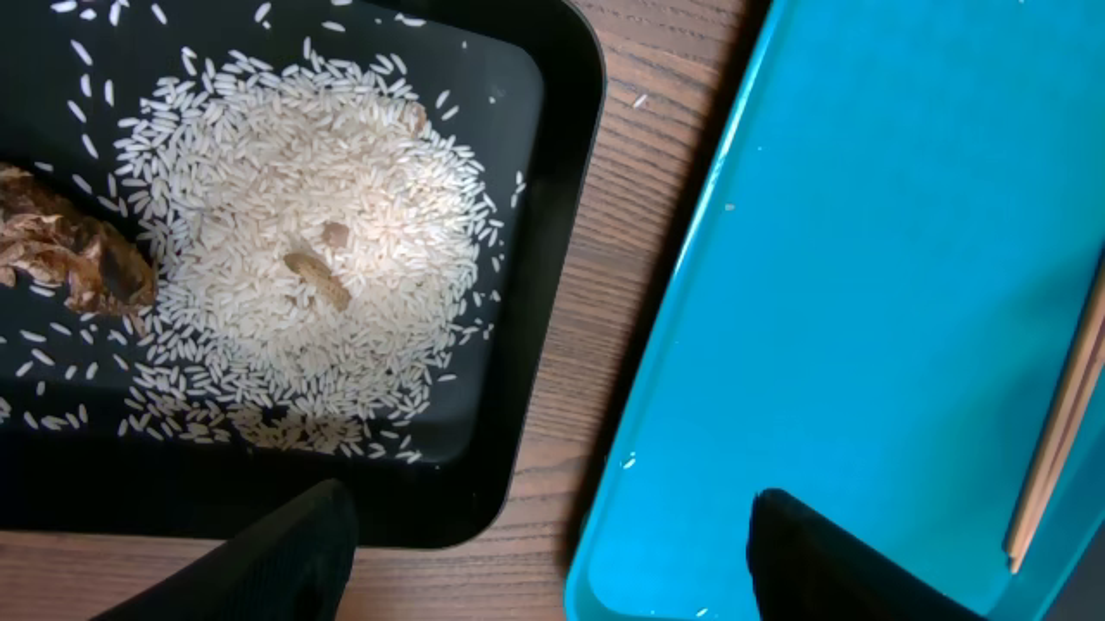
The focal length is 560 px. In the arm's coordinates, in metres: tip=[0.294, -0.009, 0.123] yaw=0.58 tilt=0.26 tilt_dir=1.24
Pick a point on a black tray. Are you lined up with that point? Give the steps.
Black tray: at (517, 345)
Spot straight below the gripper: (482, 301)
Gap right in the image ≈ 0.011 m
Gap up in the image ≈ -0.013 m
Image right, in the arm's axes = (cos(yaw), sin(yaw)) = (cos(0.58), sin(0.58)) = (0.836, 0.548)
Image up, in the arm's axes = (-sin(yaw), cos(yaw)) = (-0.548, 0.836)
Move = gap right × image right + gap up × image up = 0.011 × (0.836, 0.548) + (-0.013) × (-0.548, 0.836) = (0.016, -0.005) m
New position = tip + move = (0.294, -0.009) + (0.016, -0.005) = (0.310, -0.014) m
Length of the move = √(0.016² + (-0.005)²) = 0.017 m
Lined up (within 0.02 m)? 0.017 < 0.02, so yes
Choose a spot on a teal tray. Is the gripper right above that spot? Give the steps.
Teal tray: at (829, 259)
Spot straight below the gripper: (482, 301)
Gap right in the image ≈ 0.152 m
Gap up in the image ≈ 0.011 m
Image right, in the arm's axes = (cos(yaw), sin(yaw)) = (cos(0.58), sin(0.58)) = (0.836, 0.548)
Image up, in the arm's axes = (-sin(yaw), cos(yaw)) = (-0.548, 0.836)
Move = gap right × image right + gap up × image up = 0.152 × (0.836, 0.548) + 0.011 × (-0.548, 0.836) = (0.121, 0.092) m
New position = tip + move = (0.294, -0.009) + (0.121, 0.092) = (0.415, 0.083) m
Length of the move = √(0.121² + 0.092²) = 0.152 m
Lined up (within 0.02 m)? 0.152 ≥ 0.02, so no
